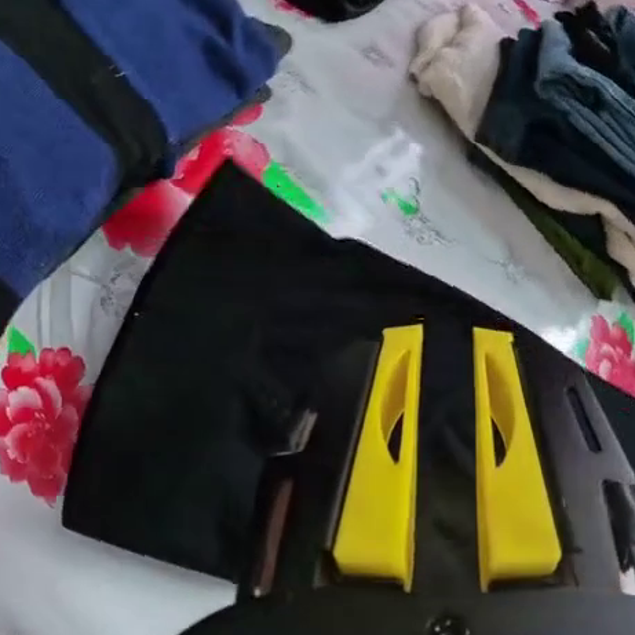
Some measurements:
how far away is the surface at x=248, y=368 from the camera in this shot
From the viewpoint of this photo, the surface at x=248, y=368 is 261 millimetres away.
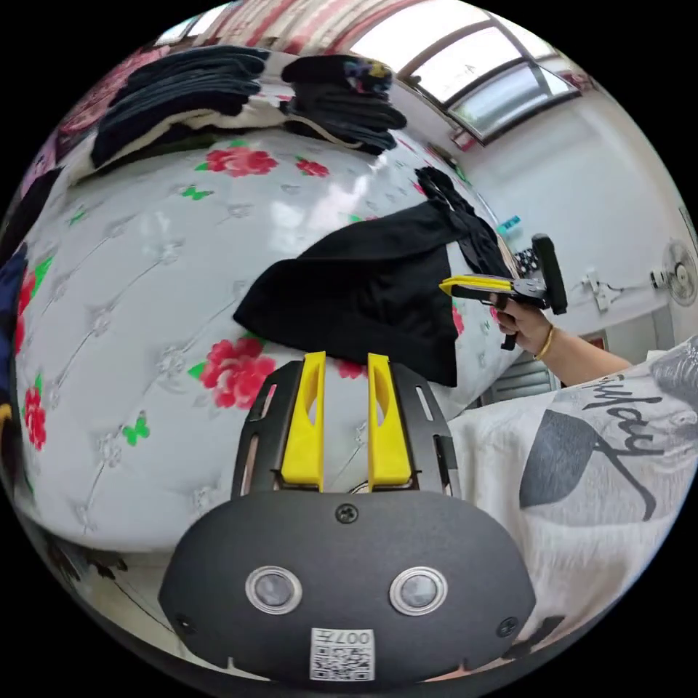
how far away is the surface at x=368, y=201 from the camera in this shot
From the viewpoint of this photo, the surface at x=368, y=201 is 357 millimetres away.
